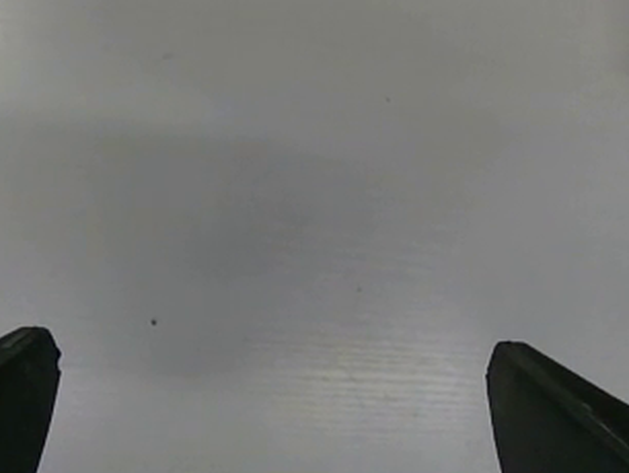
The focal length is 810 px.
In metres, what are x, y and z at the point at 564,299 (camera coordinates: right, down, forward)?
(0.103, 0.026, 0.335)

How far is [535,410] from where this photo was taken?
0.120m

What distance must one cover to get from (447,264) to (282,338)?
0.070 metres

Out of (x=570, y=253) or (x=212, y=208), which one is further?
(x=570, y=253)

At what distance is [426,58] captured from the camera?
290 millimetres

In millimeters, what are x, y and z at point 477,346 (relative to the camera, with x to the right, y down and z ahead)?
(66, 45, 328)

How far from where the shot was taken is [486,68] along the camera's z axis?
0.298 meters

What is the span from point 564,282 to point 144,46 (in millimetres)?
190

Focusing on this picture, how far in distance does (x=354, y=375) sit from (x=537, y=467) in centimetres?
19.7

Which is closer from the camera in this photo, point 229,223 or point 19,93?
point 19,93

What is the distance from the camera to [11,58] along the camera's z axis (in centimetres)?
24.8

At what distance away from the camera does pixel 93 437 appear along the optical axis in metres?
0.287

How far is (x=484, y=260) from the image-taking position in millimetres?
318

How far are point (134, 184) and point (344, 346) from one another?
10.1 cm

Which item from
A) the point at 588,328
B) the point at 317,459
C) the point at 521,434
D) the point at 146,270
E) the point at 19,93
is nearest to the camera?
the point at 521,434

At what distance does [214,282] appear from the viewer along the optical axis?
0.939 ft

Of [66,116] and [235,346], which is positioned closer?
[66,116]

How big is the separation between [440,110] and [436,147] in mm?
13

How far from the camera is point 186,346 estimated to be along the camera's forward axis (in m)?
0.289

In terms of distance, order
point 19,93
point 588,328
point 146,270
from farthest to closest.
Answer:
point 588,328 → point 146,270 → point 19,93

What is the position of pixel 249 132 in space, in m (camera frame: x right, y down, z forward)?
(-0.022, -0.035, 0.276)

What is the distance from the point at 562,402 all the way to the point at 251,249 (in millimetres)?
187

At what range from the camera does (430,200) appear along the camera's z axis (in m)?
0.304
